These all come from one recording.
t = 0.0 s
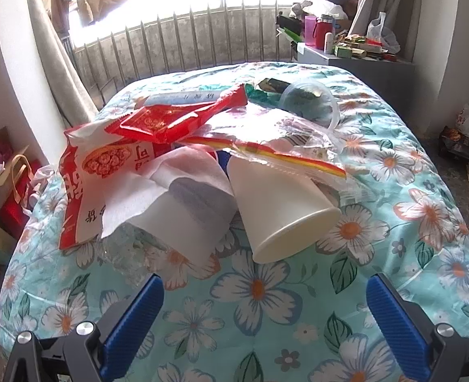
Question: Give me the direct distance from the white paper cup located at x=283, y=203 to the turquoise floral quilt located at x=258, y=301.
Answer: roughly 81 mm

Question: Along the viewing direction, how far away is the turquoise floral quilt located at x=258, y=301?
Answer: roughly 182 mm

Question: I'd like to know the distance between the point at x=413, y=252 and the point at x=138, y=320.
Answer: roughly 230 mm

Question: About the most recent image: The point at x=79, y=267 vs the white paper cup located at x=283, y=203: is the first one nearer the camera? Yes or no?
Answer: no

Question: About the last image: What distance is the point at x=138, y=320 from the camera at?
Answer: roughly 85 mm

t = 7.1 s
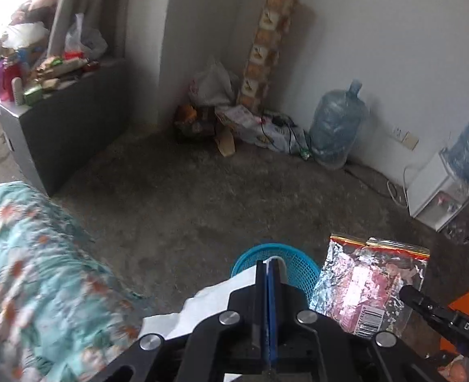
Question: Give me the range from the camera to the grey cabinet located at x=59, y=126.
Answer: roughly 775 mm

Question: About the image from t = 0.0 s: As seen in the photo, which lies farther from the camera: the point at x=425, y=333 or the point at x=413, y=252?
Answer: the point at x=413, y=252

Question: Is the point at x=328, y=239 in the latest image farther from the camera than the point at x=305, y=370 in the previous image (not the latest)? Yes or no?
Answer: yes

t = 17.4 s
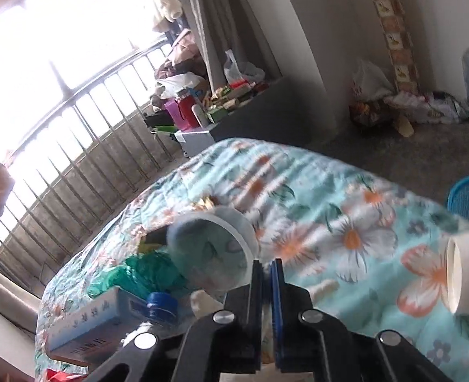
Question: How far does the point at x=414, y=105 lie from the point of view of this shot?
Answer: roughly 1005 mm

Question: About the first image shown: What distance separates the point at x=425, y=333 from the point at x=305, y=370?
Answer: roughly 122 mm

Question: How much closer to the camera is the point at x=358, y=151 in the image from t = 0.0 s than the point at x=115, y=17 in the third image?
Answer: 1527 mm

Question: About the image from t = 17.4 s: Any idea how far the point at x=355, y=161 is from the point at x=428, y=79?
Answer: roughly 861 mm

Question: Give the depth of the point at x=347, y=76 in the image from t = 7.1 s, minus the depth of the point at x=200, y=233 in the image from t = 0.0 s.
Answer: 1001 mm

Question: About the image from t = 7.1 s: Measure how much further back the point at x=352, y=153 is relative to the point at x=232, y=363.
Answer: roughly 1385 mm

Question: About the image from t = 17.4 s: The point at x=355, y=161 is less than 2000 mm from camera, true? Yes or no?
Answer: yes

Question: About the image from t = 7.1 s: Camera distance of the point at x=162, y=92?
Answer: roughly 1153 mm

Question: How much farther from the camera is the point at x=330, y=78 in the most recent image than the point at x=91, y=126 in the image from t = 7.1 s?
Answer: 249 mm

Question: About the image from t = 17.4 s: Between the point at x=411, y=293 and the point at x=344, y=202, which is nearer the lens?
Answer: the point at x=411, y=293

